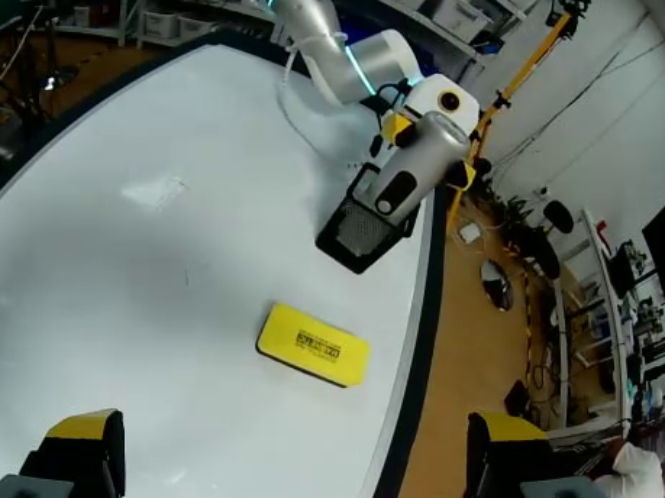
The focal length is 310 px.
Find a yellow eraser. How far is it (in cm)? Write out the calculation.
Location: (293, 339)
Endpoints: (265, 325), (365, 369)
Size in the image = √((365 − 265)² + (369 − 325)²) = 109 px
Actual size ≈ 10.8 cm
Distance from the camera = focal length × actual size ÷ size in the image = 310 × 10.8 ÷ 109 = 30.7 cm
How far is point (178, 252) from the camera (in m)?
0.31
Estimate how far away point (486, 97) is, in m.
1.61
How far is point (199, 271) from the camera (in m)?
0.31
